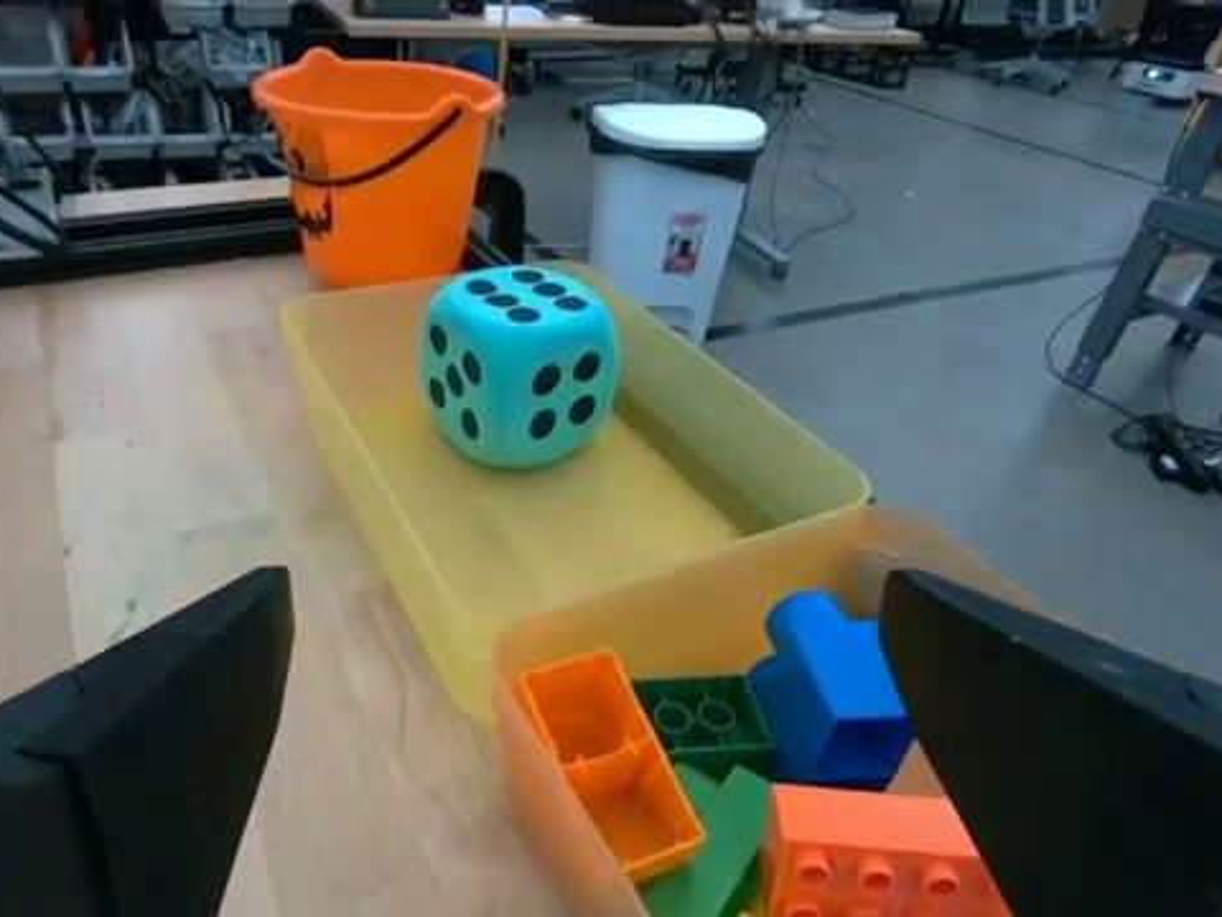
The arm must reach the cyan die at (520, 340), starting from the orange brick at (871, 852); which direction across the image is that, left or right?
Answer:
left
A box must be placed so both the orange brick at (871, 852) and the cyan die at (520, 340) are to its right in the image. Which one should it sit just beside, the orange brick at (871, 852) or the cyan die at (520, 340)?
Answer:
the cyan die
